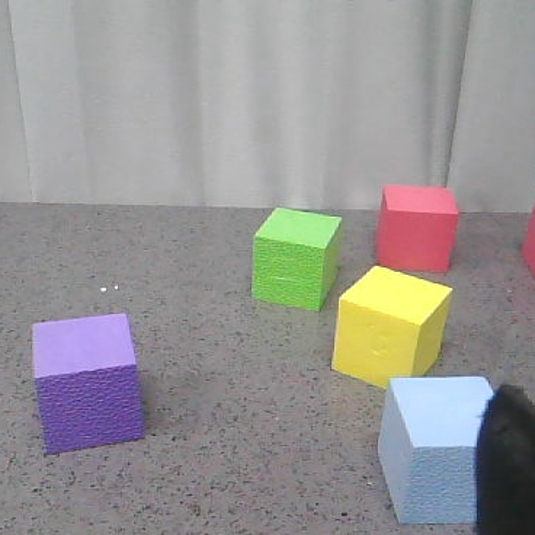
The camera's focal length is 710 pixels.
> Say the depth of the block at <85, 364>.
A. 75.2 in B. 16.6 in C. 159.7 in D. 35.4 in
B
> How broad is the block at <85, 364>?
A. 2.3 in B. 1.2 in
A
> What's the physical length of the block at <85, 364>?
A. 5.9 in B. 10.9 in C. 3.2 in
C
